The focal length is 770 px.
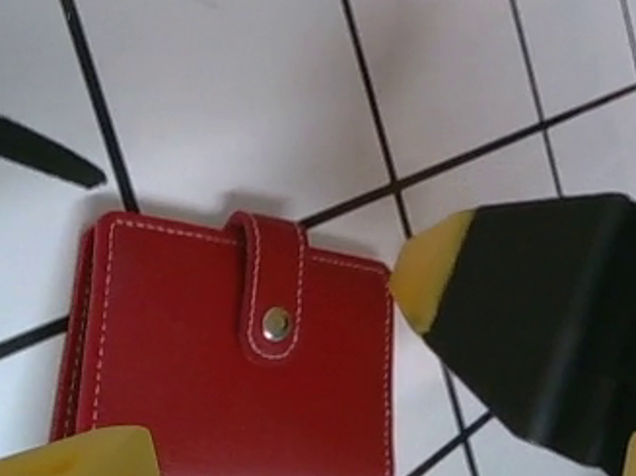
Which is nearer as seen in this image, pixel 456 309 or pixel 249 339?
pixel 456 309

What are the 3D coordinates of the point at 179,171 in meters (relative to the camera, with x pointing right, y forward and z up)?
(-0.040, 0.227, 0.019)

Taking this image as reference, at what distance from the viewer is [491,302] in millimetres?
180

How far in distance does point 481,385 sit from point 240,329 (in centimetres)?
7.3

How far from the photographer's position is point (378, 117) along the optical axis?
27.7cm

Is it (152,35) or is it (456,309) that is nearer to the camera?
(456,309)

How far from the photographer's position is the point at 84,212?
0.209 m

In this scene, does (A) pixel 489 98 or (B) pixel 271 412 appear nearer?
(B) pixel 271 412

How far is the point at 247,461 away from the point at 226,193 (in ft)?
0.255

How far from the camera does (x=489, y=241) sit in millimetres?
185

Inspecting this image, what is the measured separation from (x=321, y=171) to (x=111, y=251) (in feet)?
0.274

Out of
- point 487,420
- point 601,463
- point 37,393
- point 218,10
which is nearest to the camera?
point 601,463

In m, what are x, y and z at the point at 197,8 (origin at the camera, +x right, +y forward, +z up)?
(-0.036, 0.232, 0.070)

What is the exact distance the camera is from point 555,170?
0.345 metres

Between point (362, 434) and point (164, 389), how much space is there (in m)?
0.071

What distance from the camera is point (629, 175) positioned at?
386 mm

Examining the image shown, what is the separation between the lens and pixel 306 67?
257 millimetres

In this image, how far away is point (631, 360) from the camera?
166 mm

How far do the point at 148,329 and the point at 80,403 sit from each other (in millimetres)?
24

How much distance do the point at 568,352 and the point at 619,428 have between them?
20mm

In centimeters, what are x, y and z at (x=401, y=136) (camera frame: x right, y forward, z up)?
(3.1, 28.4, 3.8)

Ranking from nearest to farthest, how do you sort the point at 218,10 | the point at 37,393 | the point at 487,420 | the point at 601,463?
the point at 601,463
the point at 37,393
the point at 218,10
the point at 487,420

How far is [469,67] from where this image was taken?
1.020 feet
